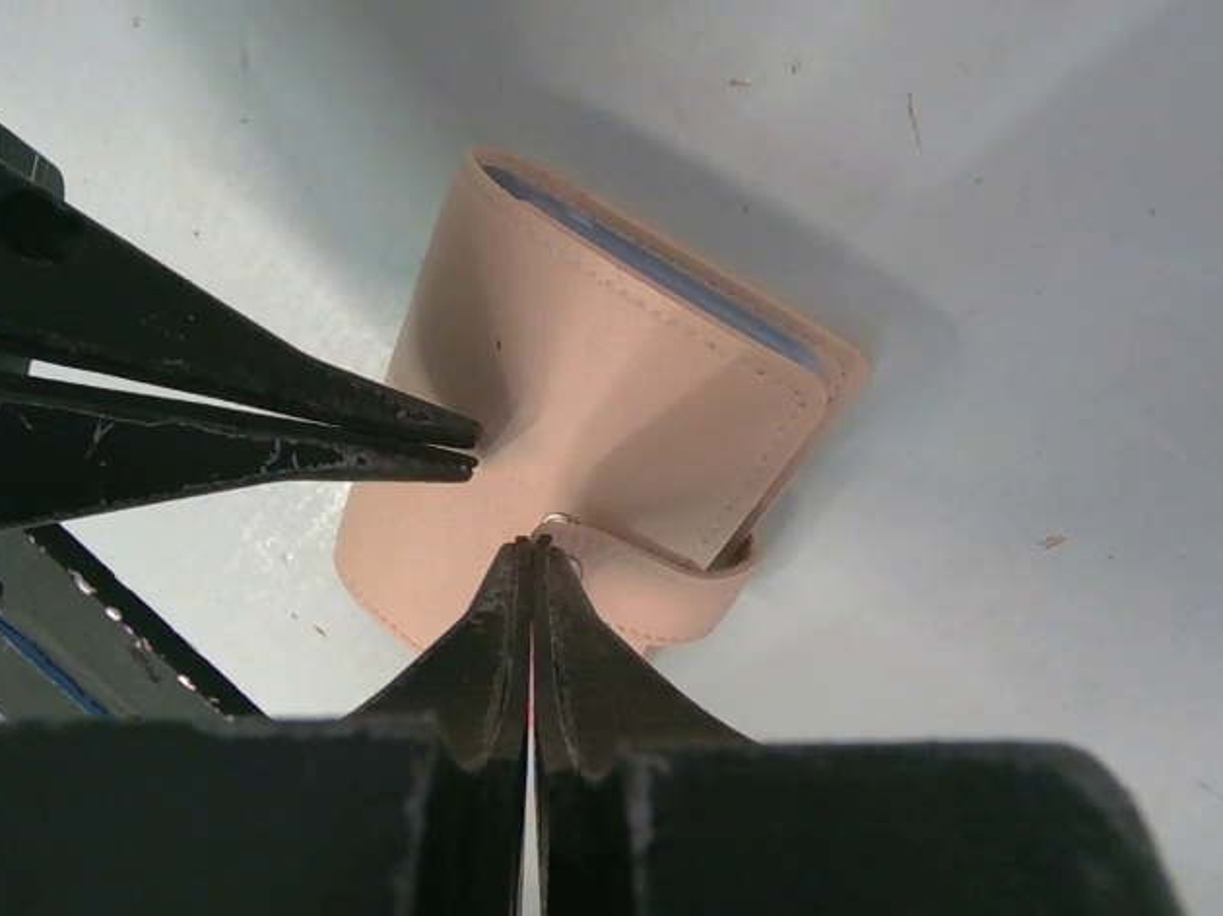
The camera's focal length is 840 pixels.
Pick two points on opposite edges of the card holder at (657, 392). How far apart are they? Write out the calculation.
True size ≈ 7.9 cm
Edges: (392, 358), (755, 564)
Size in the image = √((755 − 392)² + (564 − 358)²) = 417 px
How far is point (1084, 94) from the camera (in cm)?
11.4
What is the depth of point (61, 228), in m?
0.093
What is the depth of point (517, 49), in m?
0.141
